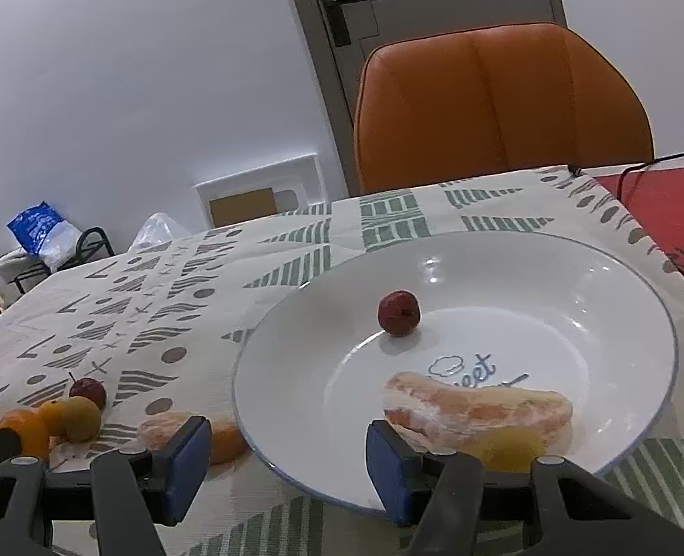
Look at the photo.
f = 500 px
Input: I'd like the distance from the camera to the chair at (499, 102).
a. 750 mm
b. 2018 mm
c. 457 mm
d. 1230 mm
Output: a.
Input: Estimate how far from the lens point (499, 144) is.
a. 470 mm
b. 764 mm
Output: b.
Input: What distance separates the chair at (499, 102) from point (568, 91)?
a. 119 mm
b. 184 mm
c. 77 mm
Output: a.
